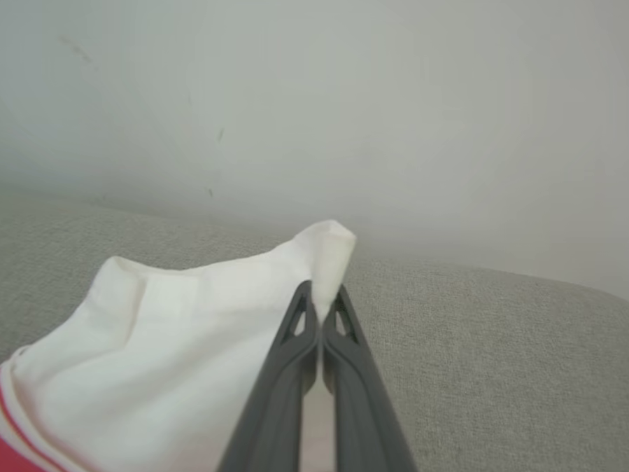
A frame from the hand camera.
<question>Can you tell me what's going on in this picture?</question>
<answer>A dark two-fingered gripper is at the raised edge of a white and red piece of fabric on a grey surface, with a pale wall behind.</answer>
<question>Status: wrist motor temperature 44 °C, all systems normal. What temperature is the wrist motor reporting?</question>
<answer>44 °C</answer>
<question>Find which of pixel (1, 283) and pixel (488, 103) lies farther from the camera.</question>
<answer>Pixel (488, 103)</answer>
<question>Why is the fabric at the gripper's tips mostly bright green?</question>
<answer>It isn't green; the fabric is mostly white, with some red at the lower left.</answer>
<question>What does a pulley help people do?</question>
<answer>A pulley helps people lift or move heavy loads using a rope and a wheel.</answer>
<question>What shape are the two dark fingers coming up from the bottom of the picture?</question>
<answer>They are long and tapered, getting narrower toward their tips.</answer>
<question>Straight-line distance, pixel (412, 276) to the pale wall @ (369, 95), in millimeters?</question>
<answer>199 mm</answer>
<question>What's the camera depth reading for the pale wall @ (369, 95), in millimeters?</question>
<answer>362 mm</answer>
